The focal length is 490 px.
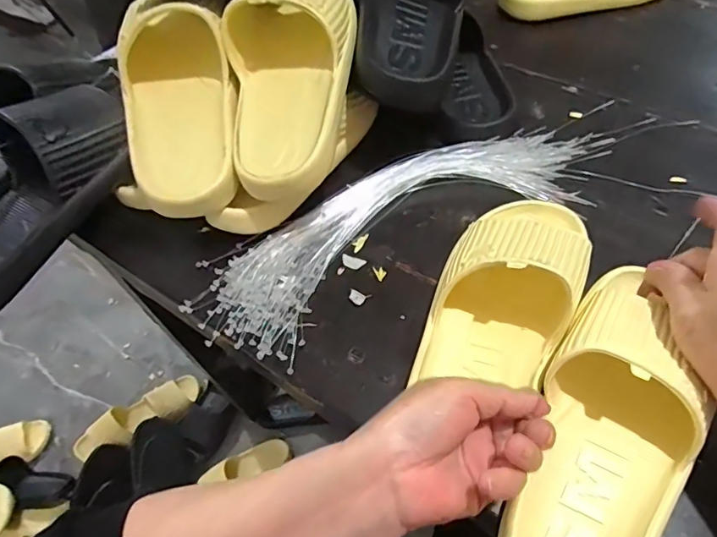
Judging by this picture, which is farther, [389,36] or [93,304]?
[93,304]

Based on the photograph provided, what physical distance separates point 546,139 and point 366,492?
15.54 inches

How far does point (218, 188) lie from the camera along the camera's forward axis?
1.352 ft

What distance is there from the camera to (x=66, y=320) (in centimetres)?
163.2

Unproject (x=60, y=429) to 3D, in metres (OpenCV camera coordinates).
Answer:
(-0.807, 0.446, 1.390)

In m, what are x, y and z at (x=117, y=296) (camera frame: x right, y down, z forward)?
(-0.748, 0.095, 1.616)

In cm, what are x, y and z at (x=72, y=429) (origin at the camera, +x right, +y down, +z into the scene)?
(-77.1, 44.3, 137.9)

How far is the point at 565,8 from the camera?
63.3cm

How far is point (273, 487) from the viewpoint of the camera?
0.237m

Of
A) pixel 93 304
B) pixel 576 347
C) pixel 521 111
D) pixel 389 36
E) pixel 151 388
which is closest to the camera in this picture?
pixel 576 347

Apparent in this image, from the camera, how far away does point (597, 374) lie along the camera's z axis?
309 mm

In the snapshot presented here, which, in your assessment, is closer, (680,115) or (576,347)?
(576,347)

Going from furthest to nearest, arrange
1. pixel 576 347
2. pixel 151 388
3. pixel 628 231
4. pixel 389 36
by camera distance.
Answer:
pixel 151 388 → pixel 389 36 → pixel 628 231 → pixel 576 347

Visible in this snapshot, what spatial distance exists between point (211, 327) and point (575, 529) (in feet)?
0.977

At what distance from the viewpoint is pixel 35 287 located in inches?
65.69

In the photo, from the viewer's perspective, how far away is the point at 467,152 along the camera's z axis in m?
0.469

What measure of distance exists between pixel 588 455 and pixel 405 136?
34.2 centimetres

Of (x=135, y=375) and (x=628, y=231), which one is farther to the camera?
(x=135, y=375)

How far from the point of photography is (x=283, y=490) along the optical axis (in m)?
0.235

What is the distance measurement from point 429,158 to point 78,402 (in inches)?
55.05

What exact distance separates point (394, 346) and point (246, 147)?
7.92 inches

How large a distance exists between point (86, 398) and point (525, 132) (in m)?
1.443

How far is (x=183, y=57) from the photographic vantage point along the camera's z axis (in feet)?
1.569
